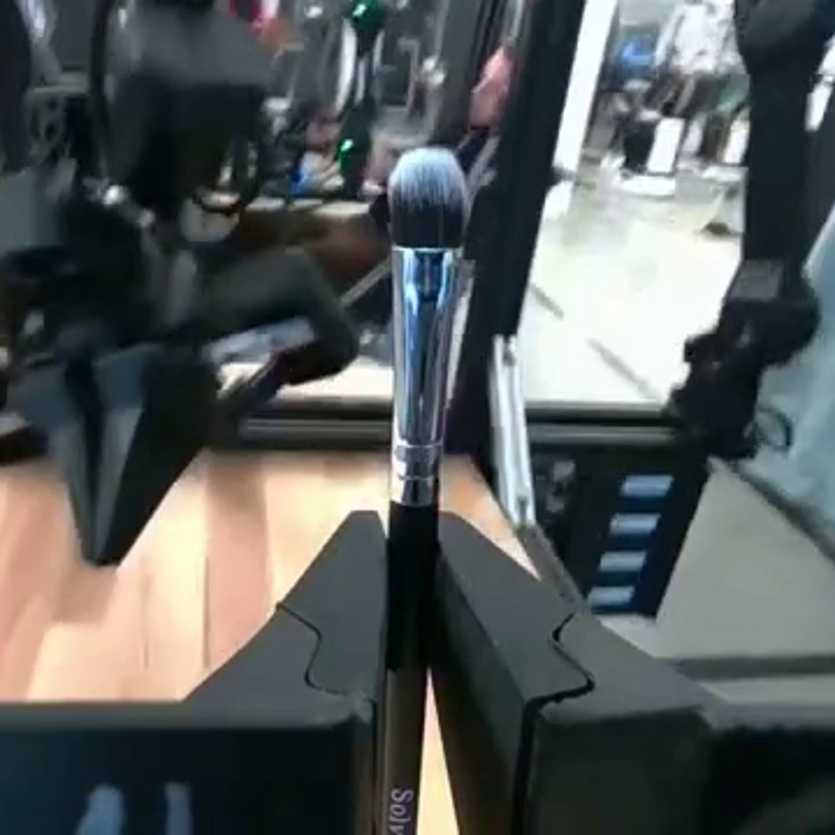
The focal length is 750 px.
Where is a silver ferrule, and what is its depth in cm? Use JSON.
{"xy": [425, 267], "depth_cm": 8.3}
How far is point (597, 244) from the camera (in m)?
4.814
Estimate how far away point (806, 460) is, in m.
2.223
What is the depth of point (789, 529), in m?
2.253
